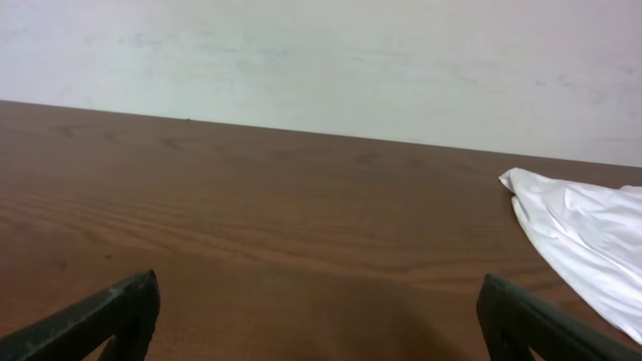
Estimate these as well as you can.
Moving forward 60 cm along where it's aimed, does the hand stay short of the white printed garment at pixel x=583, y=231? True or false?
False
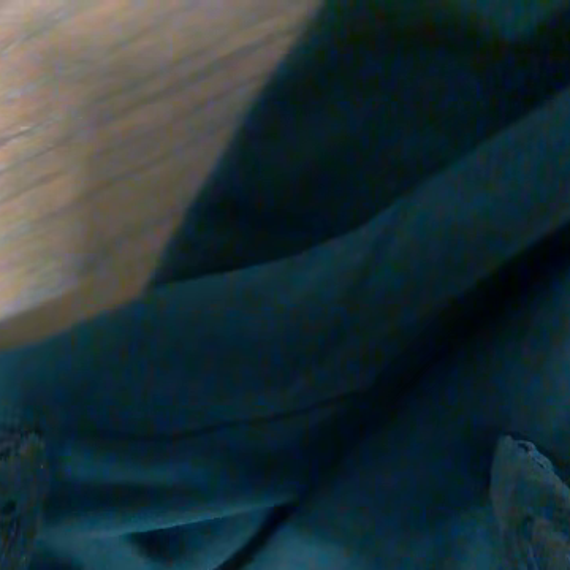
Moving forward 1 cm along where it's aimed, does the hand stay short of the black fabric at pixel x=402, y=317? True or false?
True
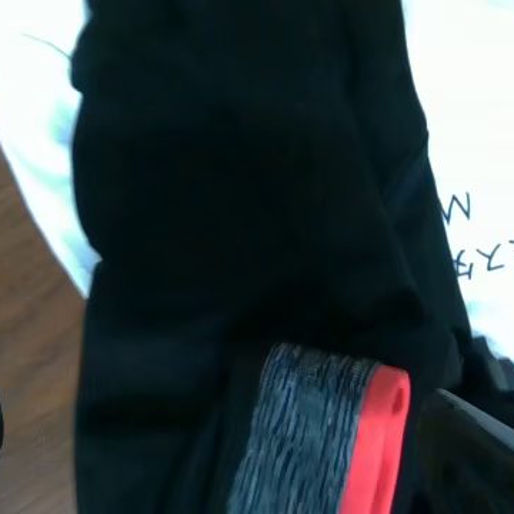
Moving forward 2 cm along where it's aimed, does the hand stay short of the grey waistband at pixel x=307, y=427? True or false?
True
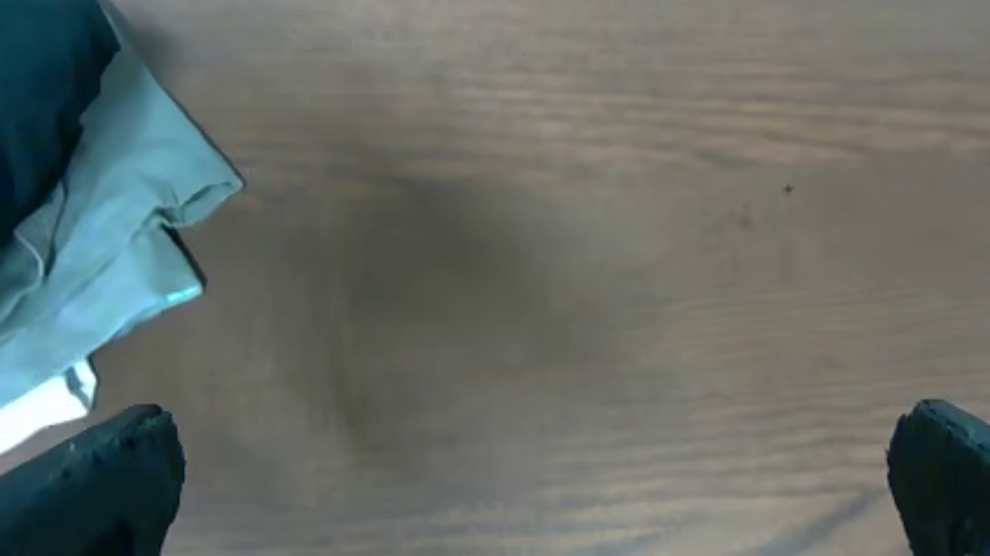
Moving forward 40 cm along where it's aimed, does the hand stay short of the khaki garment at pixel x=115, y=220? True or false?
False
